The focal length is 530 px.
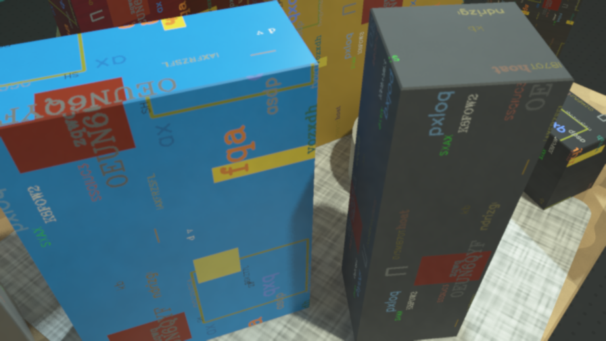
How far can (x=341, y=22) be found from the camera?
0.43m

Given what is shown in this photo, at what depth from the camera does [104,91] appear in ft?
0.74

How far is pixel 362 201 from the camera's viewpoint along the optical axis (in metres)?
0.32

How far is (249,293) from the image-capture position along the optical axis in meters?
0.36

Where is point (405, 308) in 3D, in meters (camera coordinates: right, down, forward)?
(0.067, 0.090, 0.348)

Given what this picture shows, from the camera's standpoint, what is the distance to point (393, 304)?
34.2 cm

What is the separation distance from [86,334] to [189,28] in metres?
0.20

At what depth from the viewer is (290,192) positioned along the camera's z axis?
300mm

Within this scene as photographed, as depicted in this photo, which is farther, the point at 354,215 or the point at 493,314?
the point at 493,314

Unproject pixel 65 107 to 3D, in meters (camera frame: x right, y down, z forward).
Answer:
(-0.098, -0.026, 0.220)

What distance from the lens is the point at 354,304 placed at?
0.37m

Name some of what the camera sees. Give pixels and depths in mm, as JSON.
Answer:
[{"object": "box", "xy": [441, 160], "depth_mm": 249}]

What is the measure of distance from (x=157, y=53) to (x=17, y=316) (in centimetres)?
22.8

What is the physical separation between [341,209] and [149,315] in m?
0.20

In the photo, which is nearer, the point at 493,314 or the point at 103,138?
the point at 103,138

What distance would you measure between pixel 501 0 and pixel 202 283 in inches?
16.38

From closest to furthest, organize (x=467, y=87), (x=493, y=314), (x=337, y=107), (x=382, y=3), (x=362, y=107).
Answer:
1. (x=467, y=87)
2. (x=362, y=107)
3. (x=493, y=314)
4. (x=382, y=3)
5. (x=337, y=107)

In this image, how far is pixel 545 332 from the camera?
0.39 metres
